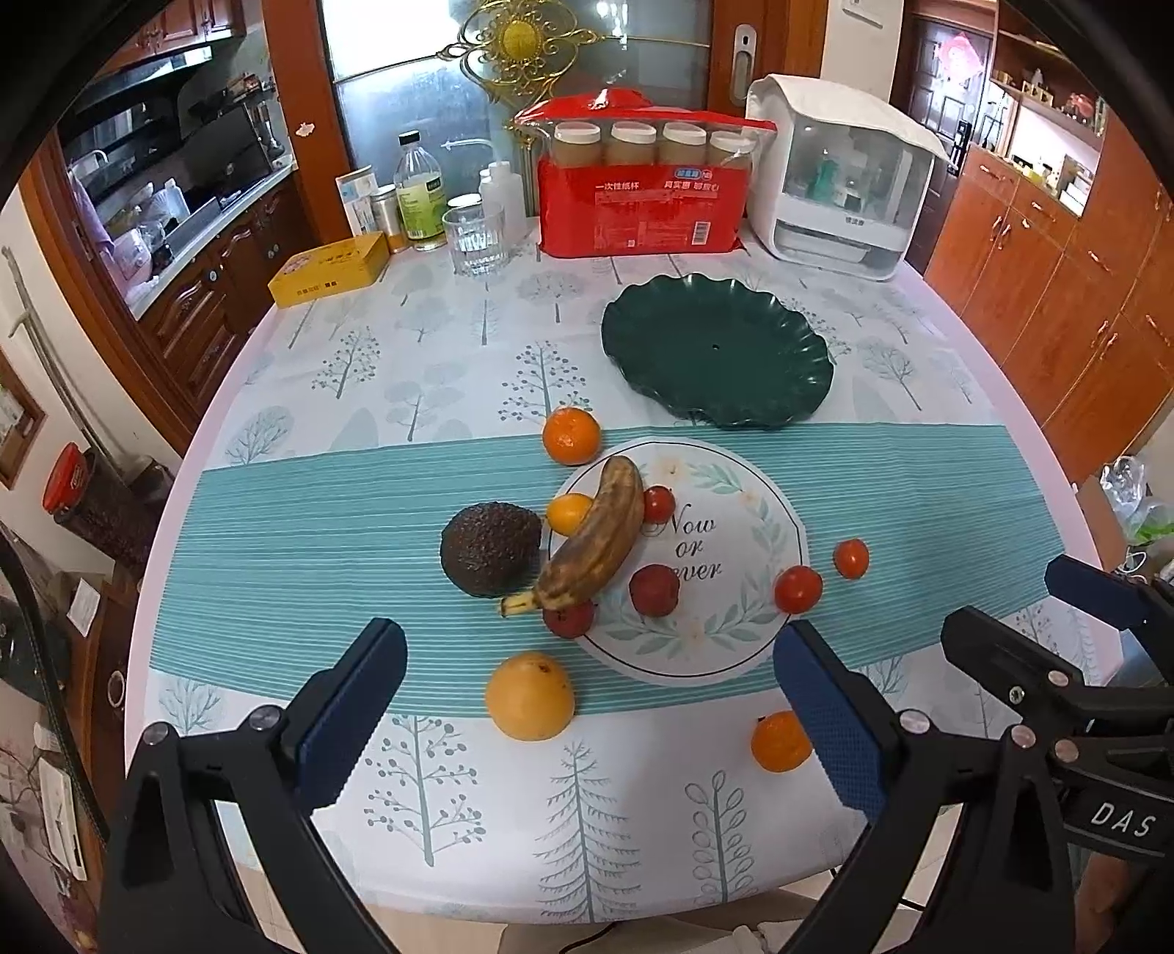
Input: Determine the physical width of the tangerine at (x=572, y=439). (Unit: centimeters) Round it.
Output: about 5 centimeters
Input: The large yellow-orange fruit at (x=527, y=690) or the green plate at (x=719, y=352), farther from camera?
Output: the green plate
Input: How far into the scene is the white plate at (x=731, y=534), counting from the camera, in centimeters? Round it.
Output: about 33 centimeters
